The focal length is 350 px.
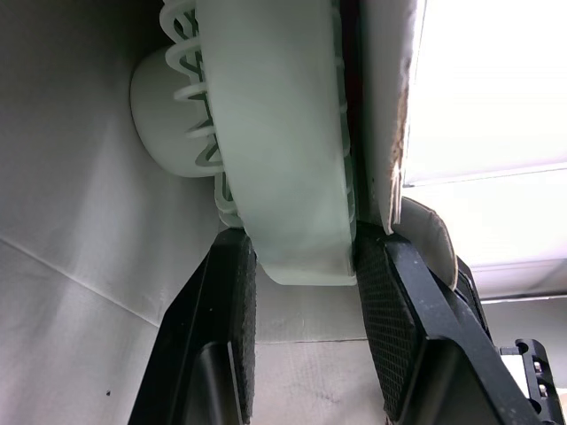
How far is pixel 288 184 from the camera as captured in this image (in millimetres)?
72

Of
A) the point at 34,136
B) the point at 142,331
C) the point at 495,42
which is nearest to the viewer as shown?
the point at 34,136

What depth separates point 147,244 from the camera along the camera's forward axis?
132 mm

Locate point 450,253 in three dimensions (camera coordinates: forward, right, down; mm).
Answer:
(75, 36, 9)

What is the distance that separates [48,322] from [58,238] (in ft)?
0.071

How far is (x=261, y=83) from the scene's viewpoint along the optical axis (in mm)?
63

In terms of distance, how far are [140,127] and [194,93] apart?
68mm

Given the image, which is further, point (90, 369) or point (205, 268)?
point (90, 369)

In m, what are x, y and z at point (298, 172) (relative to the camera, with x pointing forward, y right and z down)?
(0.070, 0.003, -0.008)

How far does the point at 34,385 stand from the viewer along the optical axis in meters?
0.082

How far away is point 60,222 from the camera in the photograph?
94mm

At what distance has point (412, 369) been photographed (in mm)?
61

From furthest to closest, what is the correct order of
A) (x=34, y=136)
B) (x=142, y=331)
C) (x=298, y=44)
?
1. (x=142, y=331)
2. (x=34, y=136)
3. (x=298, y=44)

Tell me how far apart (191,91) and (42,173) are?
0.048 meters

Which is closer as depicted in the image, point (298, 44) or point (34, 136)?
point (298, 44)

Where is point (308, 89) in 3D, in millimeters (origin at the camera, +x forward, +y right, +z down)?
(63, 5, -22)

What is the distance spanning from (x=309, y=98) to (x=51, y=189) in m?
0.074

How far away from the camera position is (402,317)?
0.062 m

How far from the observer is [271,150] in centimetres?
6.8

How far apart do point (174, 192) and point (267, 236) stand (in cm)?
8.7

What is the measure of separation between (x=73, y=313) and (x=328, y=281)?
0.071m

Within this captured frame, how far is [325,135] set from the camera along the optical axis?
66mm

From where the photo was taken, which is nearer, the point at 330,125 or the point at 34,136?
the point at 330,125
